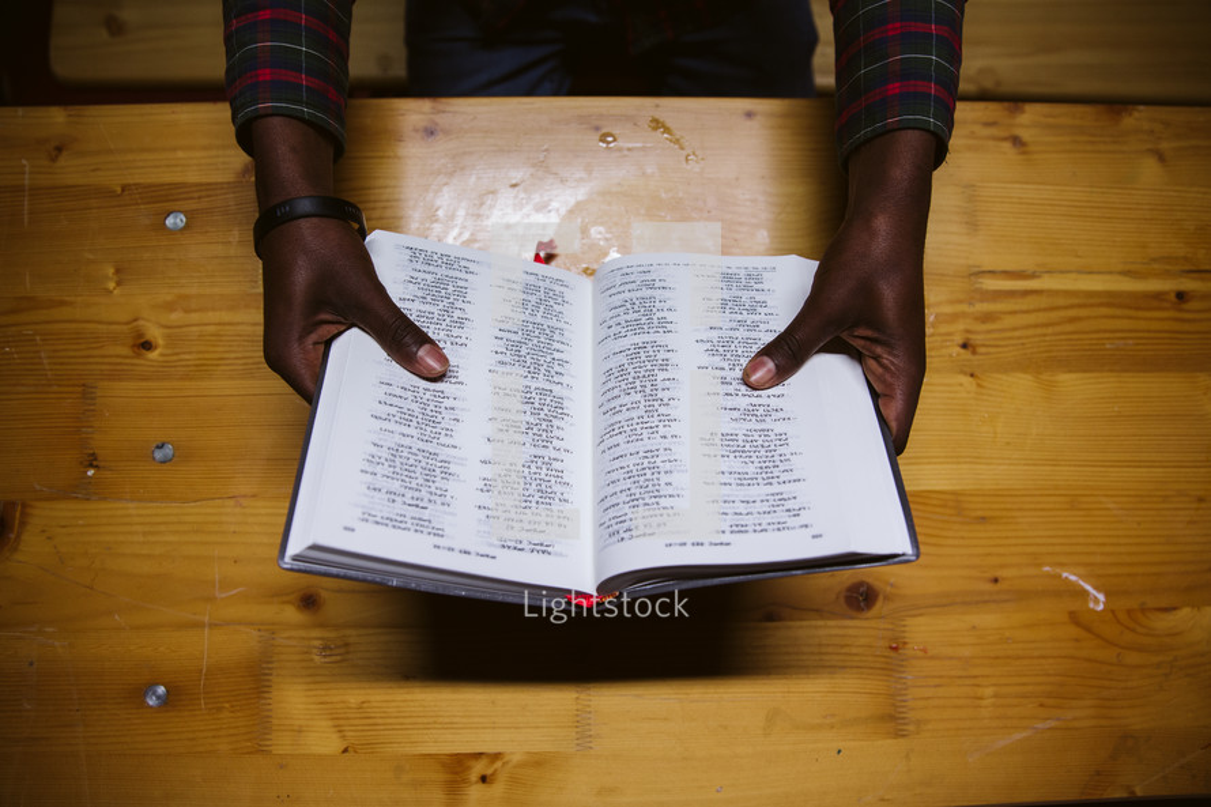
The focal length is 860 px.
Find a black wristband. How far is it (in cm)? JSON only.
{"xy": [306, 211], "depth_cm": 45.5}
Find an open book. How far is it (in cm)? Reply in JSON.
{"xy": [591, 433], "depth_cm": 43.5}
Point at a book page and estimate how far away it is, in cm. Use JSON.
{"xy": [461, 425], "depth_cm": 41.5}
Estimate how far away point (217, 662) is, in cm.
48.3
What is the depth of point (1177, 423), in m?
0.540
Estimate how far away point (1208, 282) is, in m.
0.570
